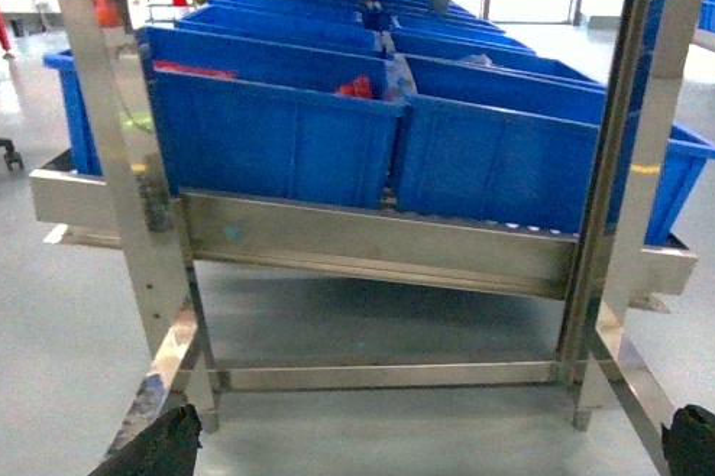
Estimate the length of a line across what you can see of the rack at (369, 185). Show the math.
True size: about 81.8 cm
Opposite edges: (49, 166), (652, 203)
Apparent size = sqrt((652 - 49)^2 + (203 - 166)^2) = 604 px
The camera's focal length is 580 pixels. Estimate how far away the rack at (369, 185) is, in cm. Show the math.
Distance from the camera = focal length * true size / apparent size = 580 * 81.8 / 604 = 78.5 cm
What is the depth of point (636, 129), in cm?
65.3
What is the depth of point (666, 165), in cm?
84.3
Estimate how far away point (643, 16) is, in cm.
63.2
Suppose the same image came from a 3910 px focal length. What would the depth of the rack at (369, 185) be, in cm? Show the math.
Distance from the camera = focal length * true size / apparent size = 3910 * 81.8 / 604 = 529.5 cm
